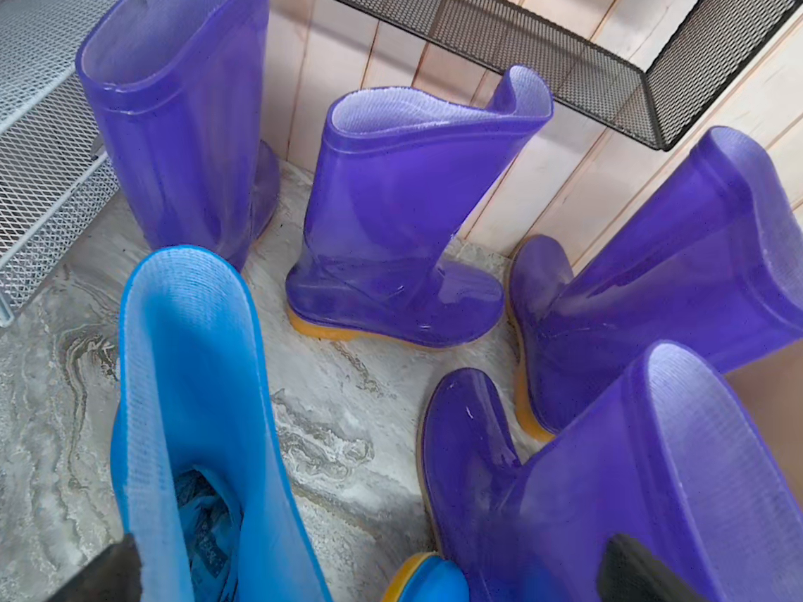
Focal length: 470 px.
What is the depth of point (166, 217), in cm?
27.5
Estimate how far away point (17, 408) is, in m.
0.367
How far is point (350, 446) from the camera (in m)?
0.422
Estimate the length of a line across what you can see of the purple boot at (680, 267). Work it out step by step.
True size ≈ 24.3 cm
Edge pixels: (519, 340), (793, 217)
Apparent size = √((793 - 519)² + (340 - 217)²) = 300 px
